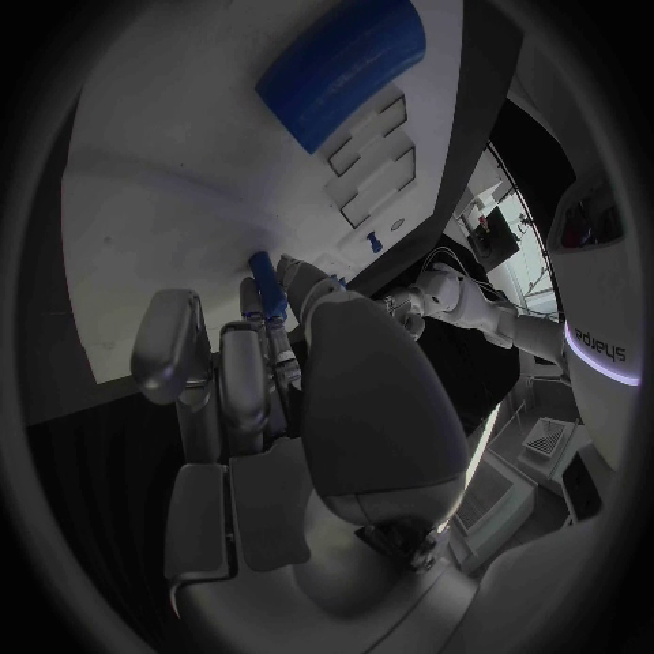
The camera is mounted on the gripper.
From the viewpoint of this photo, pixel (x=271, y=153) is 8 centimeters away.
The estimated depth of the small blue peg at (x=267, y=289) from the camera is 12 centimeters.
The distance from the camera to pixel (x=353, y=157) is 9 centimeters.
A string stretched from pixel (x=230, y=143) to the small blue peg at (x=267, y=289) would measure 8 centimeters.
